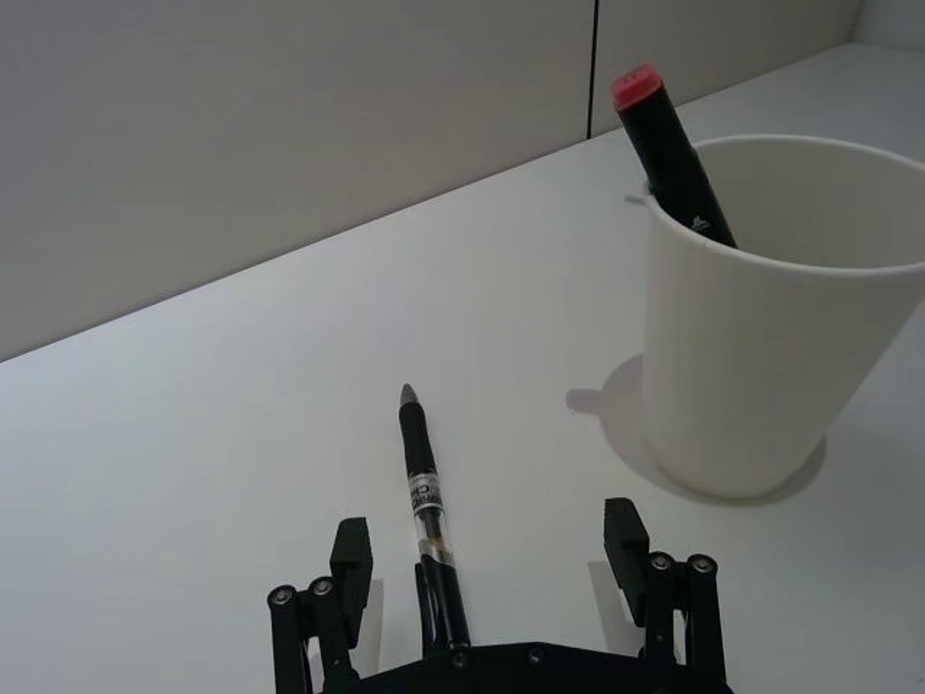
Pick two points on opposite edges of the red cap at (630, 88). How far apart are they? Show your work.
Real size ≈ 1.3 cm
Opposite edges: (614, 97), (657, 74)
Size in the image = √((657 - 614)² + (97 - 74)²) = 49 px
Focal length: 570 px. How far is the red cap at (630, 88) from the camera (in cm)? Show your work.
Depth = focal length · real size / size in the image = 570 · 1.3 / 49 = 15.1 cm
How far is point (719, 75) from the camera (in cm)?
56.1
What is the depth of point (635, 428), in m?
0.262
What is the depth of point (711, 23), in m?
0.517
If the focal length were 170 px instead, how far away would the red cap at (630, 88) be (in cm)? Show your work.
Depth = focal length · real size / size in the image = 170 · 1.3 / 49 = 4.5 cm
